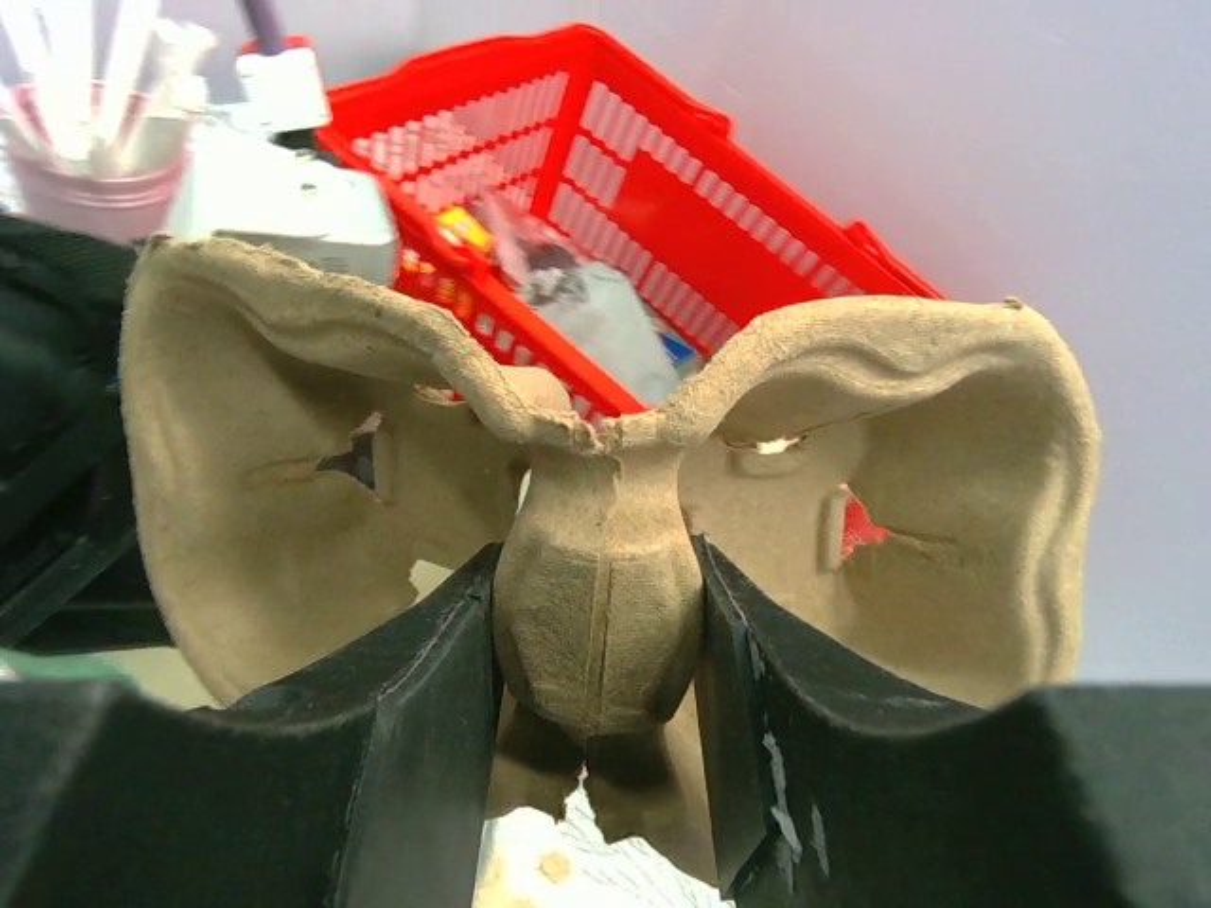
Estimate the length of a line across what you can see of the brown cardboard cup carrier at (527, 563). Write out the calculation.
True size ≈ 18.6 cm
Endpoints: (141, 532), (1078, 609)
Size in the image = √((1078 - 141)² + (609 - 532)²) = 940 px
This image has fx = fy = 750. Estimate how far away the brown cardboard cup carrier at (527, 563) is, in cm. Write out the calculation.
Depth = focal length × true size / size in the image = 750 × 18.6 / 940 = 14.8 cm
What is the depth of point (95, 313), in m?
0.199
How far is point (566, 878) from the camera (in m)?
0.485
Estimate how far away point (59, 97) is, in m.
0.486
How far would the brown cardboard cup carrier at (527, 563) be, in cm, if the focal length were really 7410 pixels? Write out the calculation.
Depth = focal length × true size / size in the image = 7410 × 18.6 / 940 = 146.6 cm
